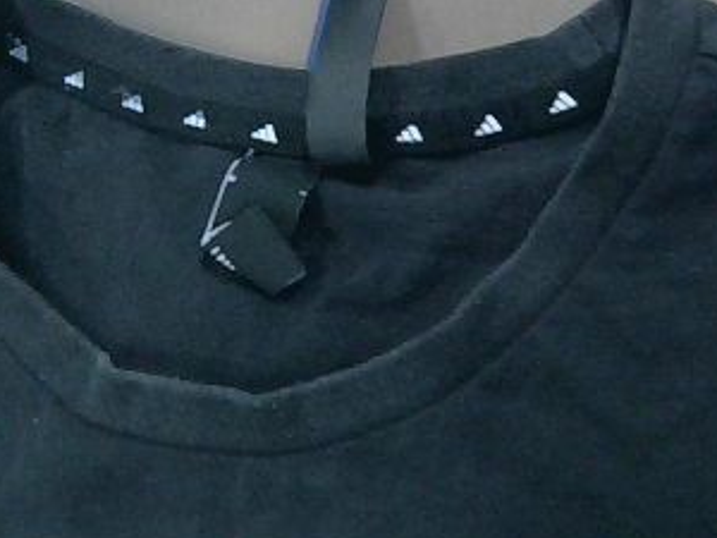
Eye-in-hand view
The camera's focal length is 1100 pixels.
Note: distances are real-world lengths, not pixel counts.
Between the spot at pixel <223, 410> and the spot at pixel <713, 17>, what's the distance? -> Roughly 147 mm.
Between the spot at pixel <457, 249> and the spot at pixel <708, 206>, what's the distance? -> Roughly 59 mm.
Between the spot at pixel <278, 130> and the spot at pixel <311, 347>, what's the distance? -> Roughly 58 mm.
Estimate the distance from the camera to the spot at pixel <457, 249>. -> Somewhere near 263 mm.
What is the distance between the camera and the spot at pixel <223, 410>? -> Roughly 263 mm from the viewpoint.
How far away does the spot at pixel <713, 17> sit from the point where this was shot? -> It's about 251 mm away.
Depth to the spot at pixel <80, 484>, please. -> 273 mm.
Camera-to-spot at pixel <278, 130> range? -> It's about 285 mm away.
